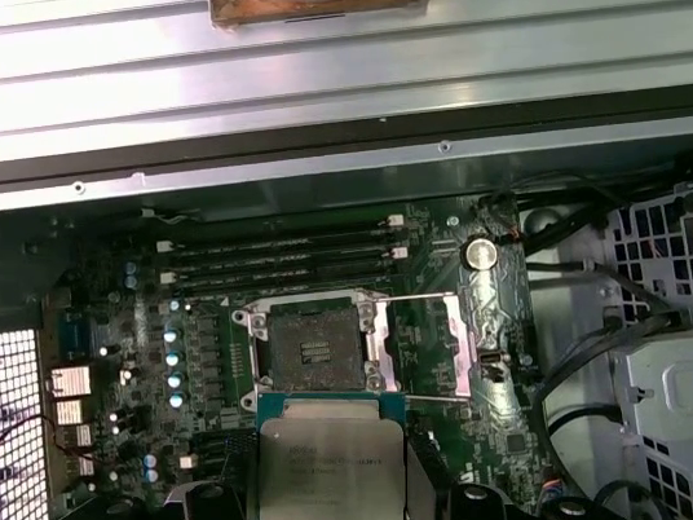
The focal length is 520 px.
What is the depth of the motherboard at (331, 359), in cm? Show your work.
True size ≈ 30.1 cm
Endpoints: (53, 369), (535, 352)
Size in pixels = √((535 - 53)² + (369 - 352)²) = 482 px
Distance = focal length · true size / size in pixels = 520 · 30.1 / 482 = 32.5 cm
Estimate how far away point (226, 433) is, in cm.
32.5
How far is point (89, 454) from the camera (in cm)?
31.9
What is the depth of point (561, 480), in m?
0.314
